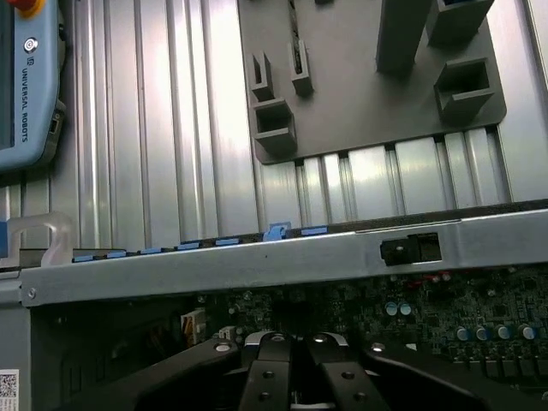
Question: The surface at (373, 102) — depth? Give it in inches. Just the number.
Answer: 11.6

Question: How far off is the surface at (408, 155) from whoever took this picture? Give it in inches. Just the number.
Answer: 11.3

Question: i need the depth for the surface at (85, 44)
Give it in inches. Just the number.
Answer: 15.2

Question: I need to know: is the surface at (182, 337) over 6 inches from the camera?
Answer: Yes

